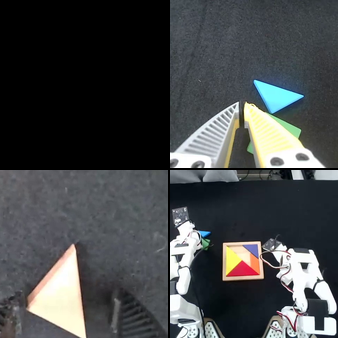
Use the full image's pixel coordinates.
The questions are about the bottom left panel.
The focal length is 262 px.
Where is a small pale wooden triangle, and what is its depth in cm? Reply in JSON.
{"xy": [61, 297], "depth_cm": 11.7}
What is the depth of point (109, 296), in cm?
12.1
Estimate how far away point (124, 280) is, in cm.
11.7
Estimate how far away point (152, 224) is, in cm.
10.3
